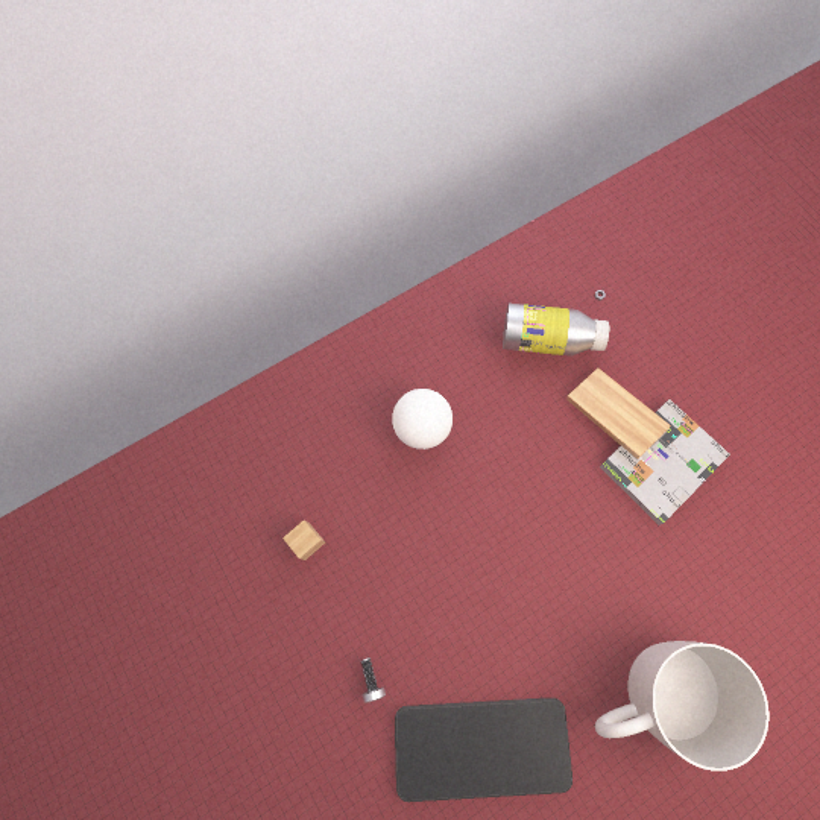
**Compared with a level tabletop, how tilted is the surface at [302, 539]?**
Roughly 1°.

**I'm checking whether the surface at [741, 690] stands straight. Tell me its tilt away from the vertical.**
Roughly 2°.

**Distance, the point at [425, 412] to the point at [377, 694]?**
Roughly 24.1 centimetres.

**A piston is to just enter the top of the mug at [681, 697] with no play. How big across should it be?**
Roughly 8.2 centimetres.

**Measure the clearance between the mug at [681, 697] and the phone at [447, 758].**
Roughly 2.8 centimetres.

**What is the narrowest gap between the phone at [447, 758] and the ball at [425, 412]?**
Roughly 21.9 centimetres.

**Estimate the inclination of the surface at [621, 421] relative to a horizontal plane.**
Roughly 10°.

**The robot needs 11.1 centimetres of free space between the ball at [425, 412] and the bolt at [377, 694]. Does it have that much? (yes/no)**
Yes.

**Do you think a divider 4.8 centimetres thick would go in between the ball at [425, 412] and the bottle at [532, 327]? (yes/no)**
Yes.

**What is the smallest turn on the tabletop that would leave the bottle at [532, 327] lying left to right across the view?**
Roughly 7°.

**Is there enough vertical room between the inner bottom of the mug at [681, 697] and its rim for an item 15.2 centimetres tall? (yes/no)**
No.

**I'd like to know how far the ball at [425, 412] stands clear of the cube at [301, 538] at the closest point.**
Roughly 11.3 centimetres.

